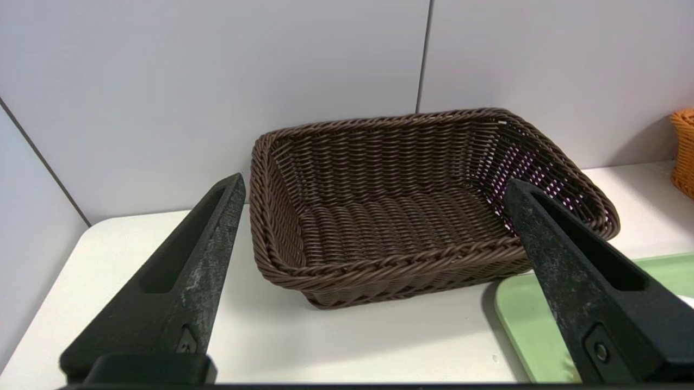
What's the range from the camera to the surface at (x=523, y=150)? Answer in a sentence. The surface at (x=523, y=150) is at a depth of 37.8 centimetres.
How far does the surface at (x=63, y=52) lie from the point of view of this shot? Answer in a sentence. By my estimate, the surface at (x=63, y=52) is 30.4 centimetres from the camera.
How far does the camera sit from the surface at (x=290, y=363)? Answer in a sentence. The surface at (x=290, y=363) sits 29.7 centimetres from the camera.
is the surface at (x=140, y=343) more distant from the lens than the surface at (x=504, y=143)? no
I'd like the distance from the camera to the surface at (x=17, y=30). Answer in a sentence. The z-distance from the camera to the surface at (x=17, y=30) is 28.9 centimetres.
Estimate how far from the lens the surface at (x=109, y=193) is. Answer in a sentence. The distance from the camera to the surface at (x=109, y=193) is 40.6 centimetres.
